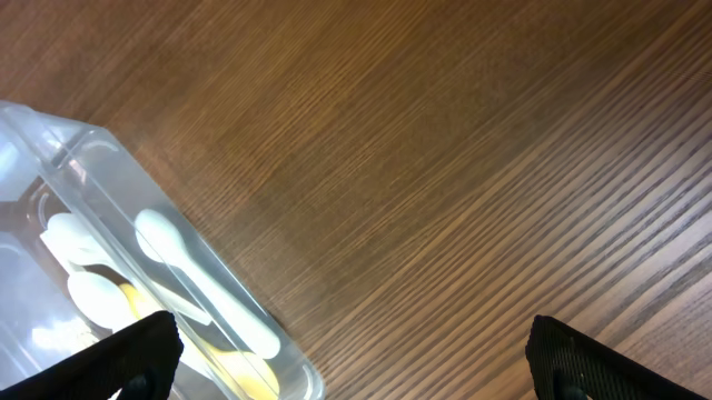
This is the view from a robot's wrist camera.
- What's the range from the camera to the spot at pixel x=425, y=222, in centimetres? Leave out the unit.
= 26.7
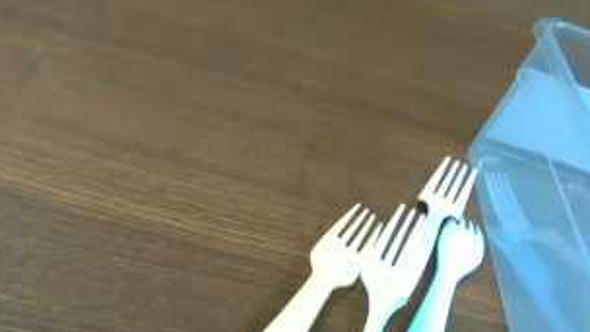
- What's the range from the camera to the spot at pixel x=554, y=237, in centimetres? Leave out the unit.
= 31.3
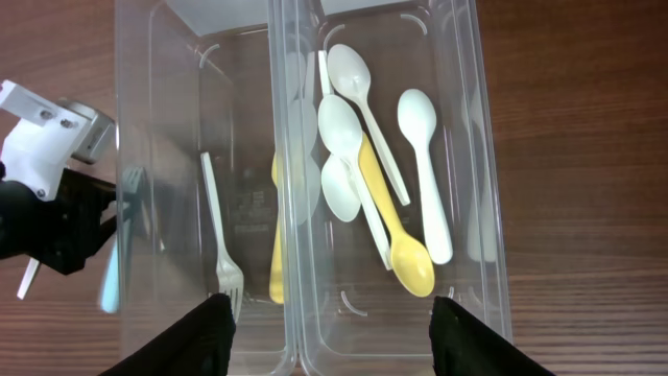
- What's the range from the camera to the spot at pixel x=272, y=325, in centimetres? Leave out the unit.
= 32.2
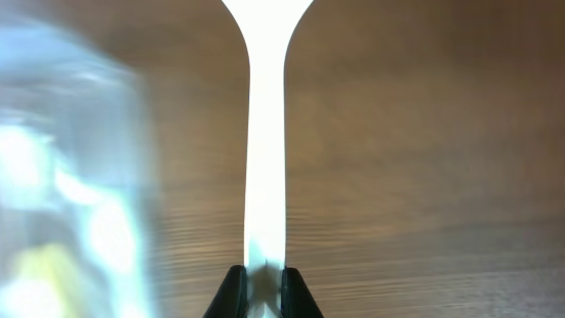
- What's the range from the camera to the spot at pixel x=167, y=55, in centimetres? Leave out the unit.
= 22.2
